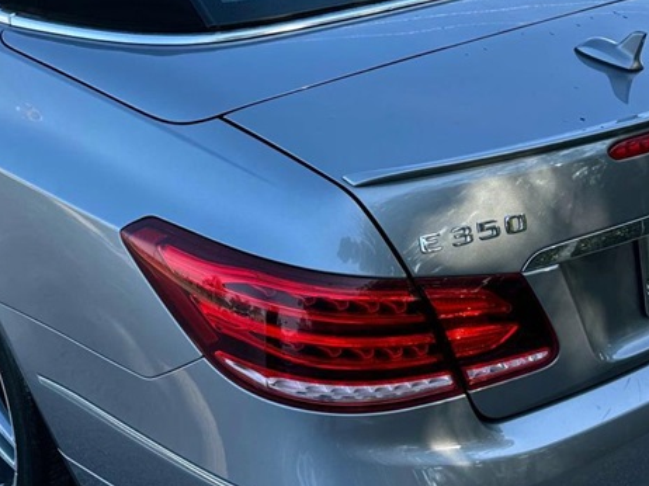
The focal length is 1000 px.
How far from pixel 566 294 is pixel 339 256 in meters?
0.43

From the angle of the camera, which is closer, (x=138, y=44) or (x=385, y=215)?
(x=385, y=215)

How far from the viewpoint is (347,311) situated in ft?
5.14

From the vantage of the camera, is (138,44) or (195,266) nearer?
(195,266)

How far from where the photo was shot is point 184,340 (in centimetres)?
164

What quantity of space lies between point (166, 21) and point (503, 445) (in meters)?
1.06

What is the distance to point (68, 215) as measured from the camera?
179cm

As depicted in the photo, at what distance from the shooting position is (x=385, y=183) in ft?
5.18

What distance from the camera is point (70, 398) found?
6.27ft

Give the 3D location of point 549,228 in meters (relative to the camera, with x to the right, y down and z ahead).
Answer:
(0.37, -0.03, 1.67)

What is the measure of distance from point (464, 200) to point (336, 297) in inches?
10.1

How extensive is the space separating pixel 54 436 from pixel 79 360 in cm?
27

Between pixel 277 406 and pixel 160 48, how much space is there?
31.7 inches

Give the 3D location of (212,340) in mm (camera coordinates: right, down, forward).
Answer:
(-180, 155, 1617)

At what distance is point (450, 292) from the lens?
1609 mm

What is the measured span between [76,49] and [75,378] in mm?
675

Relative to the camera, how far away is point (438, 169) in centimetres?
161

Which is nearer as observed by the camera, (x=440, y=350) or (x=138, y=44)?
(x=440, y=350)

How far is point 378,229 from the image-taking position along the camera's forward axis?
1.55 meters

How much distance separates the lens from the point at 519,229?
5.38 ft

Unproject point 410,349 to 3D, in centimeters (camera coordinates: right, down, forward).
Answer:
(13, 16, 161)
